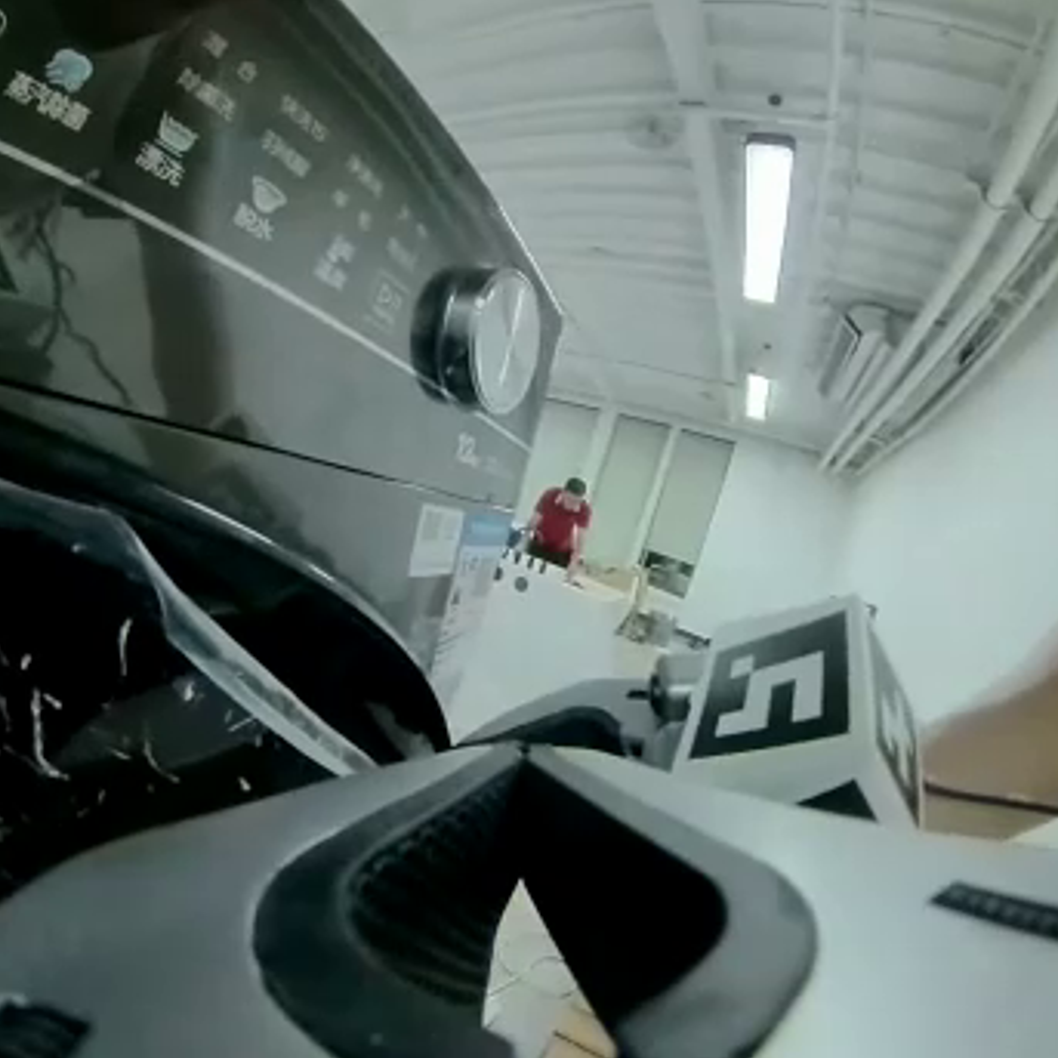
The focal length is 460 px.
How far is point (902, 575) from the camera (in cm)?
285.5
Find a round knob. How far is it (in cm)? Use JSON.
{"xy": [488, 343], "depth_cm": 18.4}
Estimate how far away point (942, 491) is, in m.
2.536
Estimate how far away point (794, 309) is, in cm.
280.5
